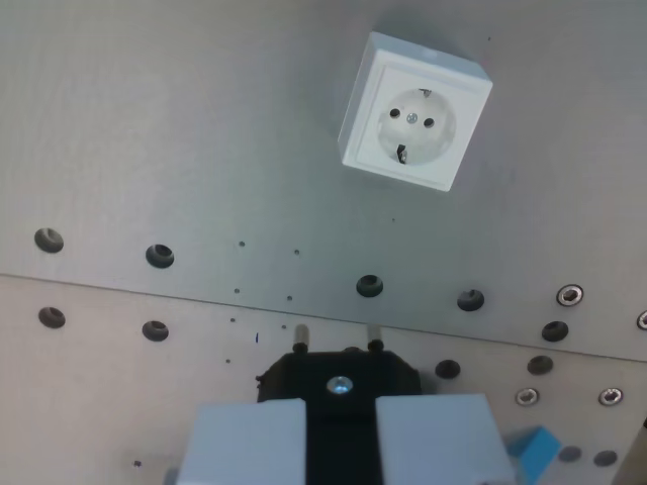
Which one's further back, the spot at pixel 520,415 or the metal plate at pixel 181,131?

The spot at pixel 520,415

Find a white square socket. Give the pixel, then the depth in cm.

414,113, 32.3 cm

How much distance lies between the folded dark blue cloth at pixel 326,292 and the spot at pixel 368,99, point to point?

I can't tell, because I don't see any folded dark blue cloth.

